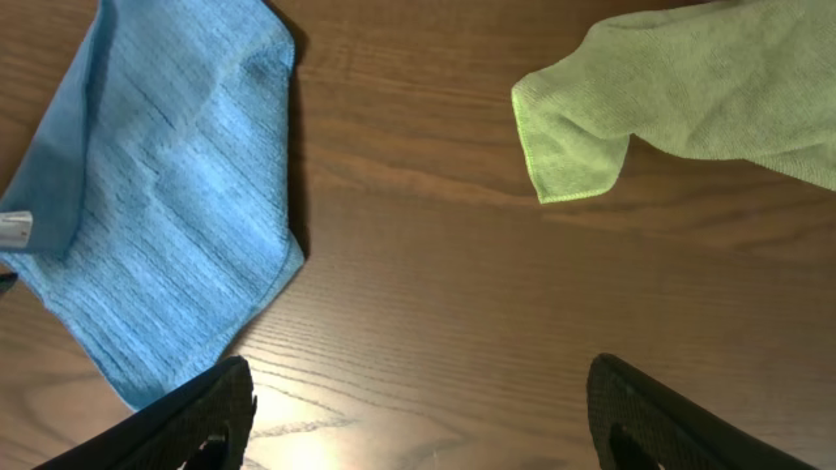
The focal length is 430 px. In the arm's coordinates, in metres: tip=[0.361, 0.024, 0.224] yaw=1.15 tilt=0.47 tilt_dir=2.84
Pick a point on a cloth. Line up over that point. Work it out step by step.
Cloth: pixel (161, 256)
Where the gripper would land: (433, 290)
Error right in the image ≈ -0.221 m
Error up in the image ≈ 0.024 m
Image right, in the arm's axes = (cos(yaw), sin(yaw)) = (cos(1.15), sin(1.15)) = (0.408, 0.913)
Image up, in the arm's axes = (-sin(yaw), cos(yaw)) = (-0.913, 0.408)
Move = error right * image right + error up * image up = -0.221 * (0.408, 0.913) + 0.024 * (-0.913, 0.408) = (-0.112, -0.192) m
Target = tip + move = (0.361, 0.024) + (-0.112, -0.192) = (0.249, -0.168) m
Length of the move = sqrt((-0.112)^2 + (-0.192)^2) = 0.222 m
Lined up before moving (within 0.02 m)? 0.222 >= 0.02, so no
